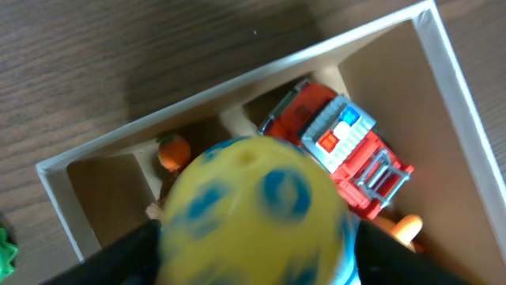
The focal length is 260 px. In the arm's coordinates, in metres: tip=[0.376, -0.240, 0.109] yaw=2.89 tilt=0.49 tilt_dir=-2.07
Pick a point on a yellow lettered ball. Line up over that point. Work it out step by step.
Yellow lettered ball: at (255, 208)
Spot straight below the gripper: (252, 233)
Offset right in the picture ≈ -0.001 m
Offset up in the picture ≈ 0.013 m
Picture right, in the arm's axes = (cos(yaw), sin(yaw)) = (cos(2.89), sin(2.89)) = (-0.969, 0.249)
Picture up, in the arm's axes = (-sin(yaw), cos(yaw)) = (-0.249, -0.969)
Move = offset right × picture right + offset up × picture up = -0.001 × (-0.969, 0.249) + 0.013 × (-0.249, -0.969) = (-0.002, -0.013) m
Goal = tip + move = (0.376, -0.240) + (-0.002, -0.013) = (0.374, -0.253) m
Length of the move = √((-0.002)² + (-0.013)²) = 0.013 m
Lined up already (within 0.02 m)? 0.013 < 0.02, so yes
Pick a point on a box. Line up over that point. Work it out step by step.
Box: at (387, 63)
Spot straight below the gripper: (252, 233)
Offset right in the picture ≈ 0.087 m
Offset up in the picture ≈ 0.083 m
Picture right, in the arm's axes = (cos(yaw), sin(yaw)) = (cos(2.89), sin(2.89)) = (-0.969, 0.249)
Picture up, in the arm's axes = (-sin(yaw), cos(yaw)) = (-0.249, -0.969)
Move = offset right × picture right + offset up × picture up = 0.087 × (-0.969, 0.249) + 0.083 × (-0.249, -0.969) = (-0.105, -0.059) m
Goal = tip + move = (0.376, -0.240) + (-0.105, -0.059) = (0.271, -0.299) m
Length of the move = √((-0.105)² + (-0.059)²) = 0.120 m
Lined up already (within 0.02 m)? 0.120 ≥ 0.02, so no
